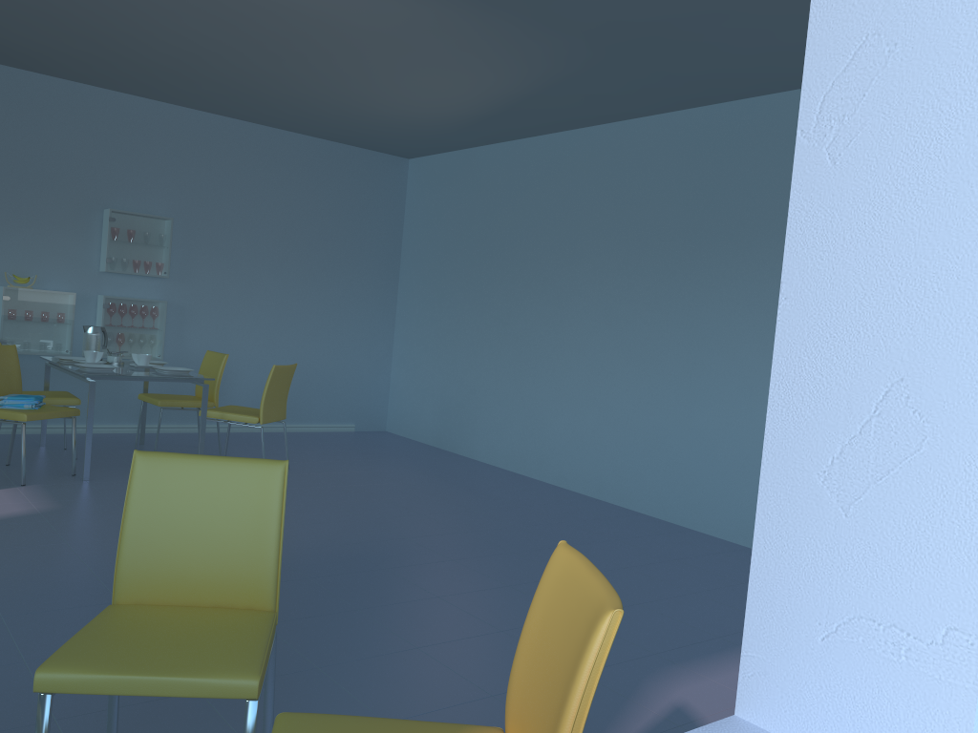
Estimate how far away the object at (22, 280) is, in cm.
579.9
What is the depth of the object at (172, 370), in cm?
526.9
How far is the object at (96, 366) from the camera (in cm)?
498.3
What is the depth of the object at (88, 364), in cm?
524.4
